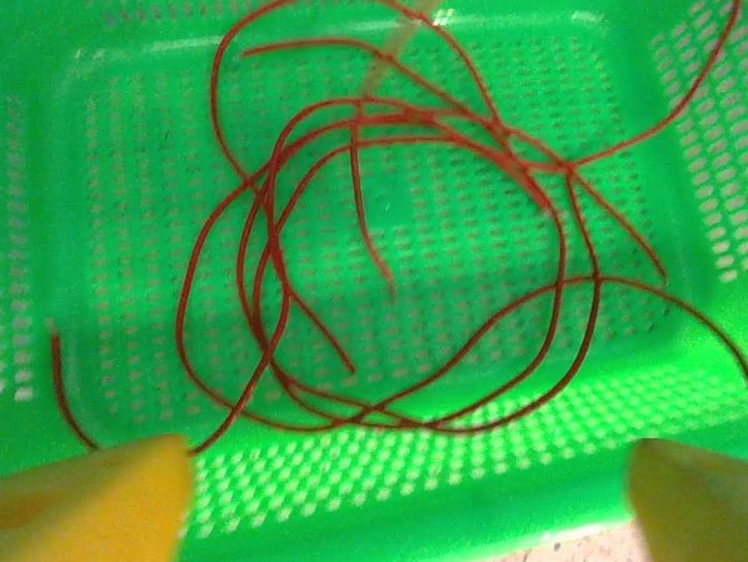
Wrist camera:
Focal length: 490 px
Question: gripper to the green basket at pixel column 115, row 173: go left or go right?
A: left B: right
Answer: A: left

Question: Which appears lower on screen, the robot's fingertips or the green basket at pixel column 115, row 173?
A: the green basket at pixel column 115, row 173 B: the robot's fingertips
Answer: B: the robot's fingertips

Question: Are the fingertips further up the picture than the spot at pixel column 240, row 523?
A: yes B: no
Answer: A: yes

